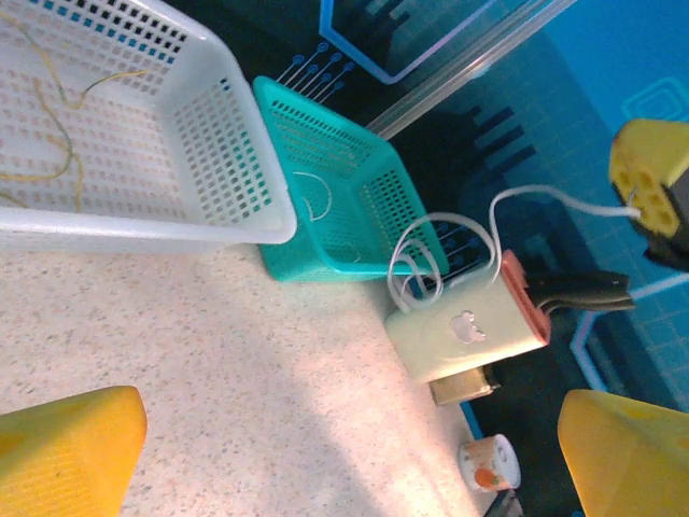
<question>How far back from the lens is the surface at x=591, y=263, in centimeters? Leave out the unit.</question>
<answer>67.8</answer>
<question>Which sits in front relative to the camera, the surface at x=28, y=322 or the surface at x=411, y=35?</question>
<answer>surface at x=28, y=322</answer>
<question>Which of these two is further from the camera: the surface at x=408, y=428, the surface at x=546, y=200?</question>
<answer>surface at x=546, y=200</answer>
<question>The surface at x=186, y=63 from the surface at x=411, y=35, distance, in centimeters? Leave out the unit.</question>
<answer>41.1</answer>
